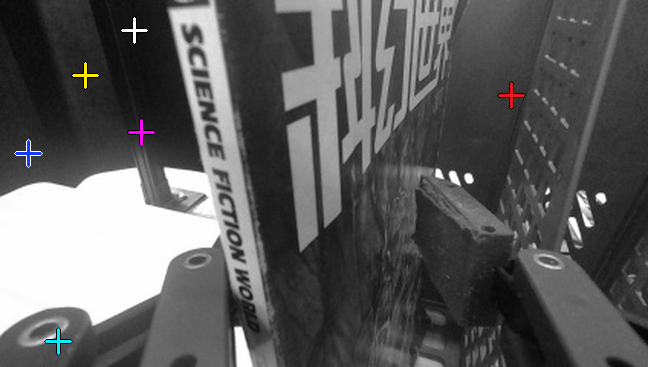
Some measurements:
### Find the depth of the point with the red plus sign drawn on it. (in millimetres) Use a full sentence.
From the viewpoint of this photo, the point with the red plus sign drawn on it is 200 millimetres away.

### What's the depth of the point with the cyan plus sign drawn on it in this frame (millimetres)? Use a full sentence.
The camera is separated from the point with the cyan plus sign drawn on it by 49 millimetres.

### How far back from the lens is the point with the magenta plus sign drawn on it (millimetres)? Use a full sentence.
The point with the magenta plus sign drawn on it sits 1350 millimetres from the camera.

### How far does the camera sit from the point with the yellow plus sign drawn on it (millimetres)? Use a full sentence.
The point with the yellow plus sign drawn on it sits 1232 millimetres from the camera.

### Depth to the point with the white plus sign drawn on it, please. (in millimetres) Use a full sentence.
Measured from the camera, the point with the white plus sign drawn on it is 1206 millimetres away.

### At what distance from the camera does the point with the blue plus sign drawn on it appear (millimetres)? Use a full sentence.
The camera depth at the point with the blue plus sign drawn on it is 1117 millimetres.

